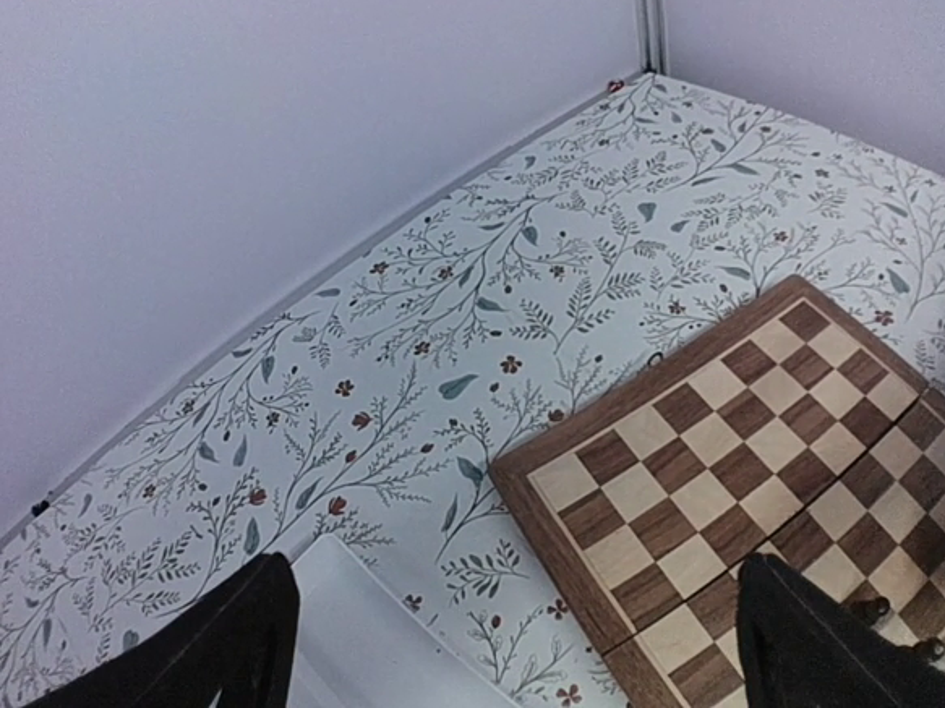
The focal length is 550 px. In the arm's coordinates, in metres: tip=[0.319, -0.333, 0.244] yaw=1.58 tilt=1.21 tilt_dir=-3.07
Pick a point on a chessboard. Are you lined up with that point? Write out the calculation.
Chessboard: at (783, 436)
Going straight down, the gripper lands at: (584, 687)
Offset right in the picture ≈ 0.139 m
Offset up in the picture ≈ 0.135 m
Picture right, in the arm's axes = (cos(yaw), sin(yaw)) = (cos(1.58), sin(1.58)) = (-0.009, 1.000)
Picture up, in the arm's axes = (-sin(yaw), cos(yaw)) = (-1.000, -0.009)
Move = offset right · picture right + offset up · picture up = 0.139 · (-0.009, 1.000) + 0.135 · (-1.000, -0.009) = (-0.136, 0.138) m
New position = tip + move = (0.319, -0.333) + (-0.136, 0.138) = (0.183, -0.195) m
Length of the move = √((-0.136)² + 0.138²) = 0.194 m
Lined up (within 0.02 m)? 0.194 ≥ 0.02, so no
